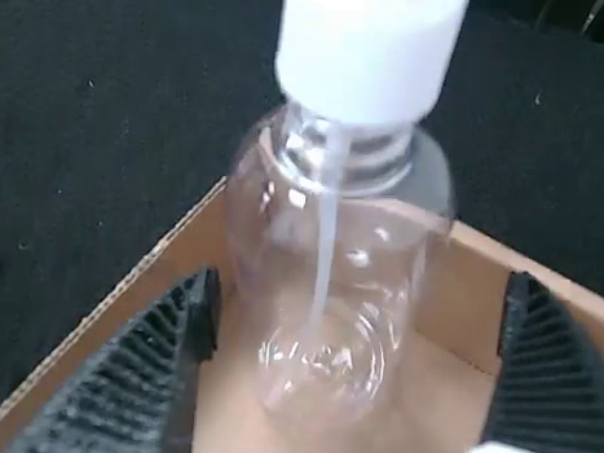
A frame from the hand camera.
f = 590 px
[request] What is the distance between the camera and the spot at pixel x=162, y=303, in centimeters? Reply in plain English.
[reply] 10.9cm from the camera.
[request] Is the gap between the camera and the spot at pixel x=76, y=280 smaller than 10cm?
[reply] No
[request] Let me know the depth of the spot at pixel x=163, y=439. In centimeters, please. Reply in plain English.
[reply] 8.6cm, roughly.
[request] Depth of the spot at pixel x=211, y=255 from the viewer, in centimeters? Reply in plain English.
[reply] 16.4cm or so.
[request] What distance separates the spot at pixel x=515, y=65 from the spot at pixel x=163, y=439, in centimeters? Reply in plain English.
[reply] Just about 22.1cm.
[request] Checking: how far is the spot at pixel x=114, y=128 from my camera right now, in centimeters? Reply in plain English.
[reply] Close to 22.6cm.
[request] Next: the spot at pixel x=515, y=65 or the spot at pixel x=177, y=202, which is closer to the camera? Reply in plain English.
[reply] the spot at pixel x=177, y=202
